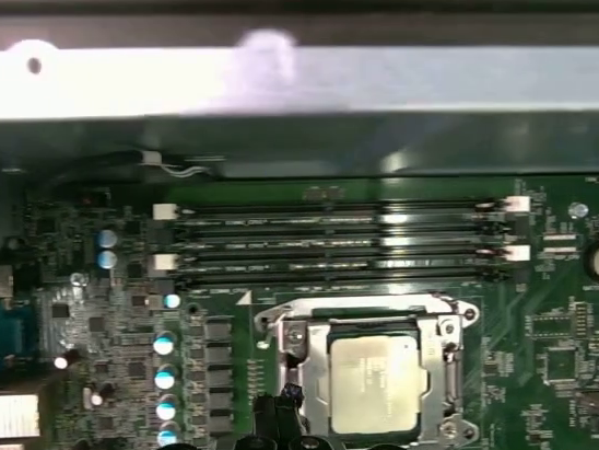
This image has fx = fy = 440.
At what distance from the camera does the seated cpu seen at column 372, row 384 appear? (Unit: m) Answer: Its depth is about 0.191 m.
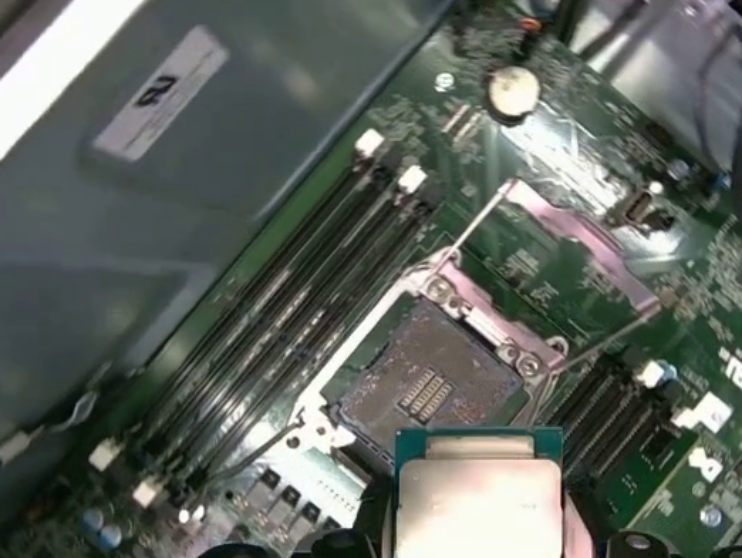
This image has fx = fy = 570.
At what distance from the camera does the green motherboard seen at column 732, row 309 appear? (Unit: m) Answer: Its depth is about 0.230 m.
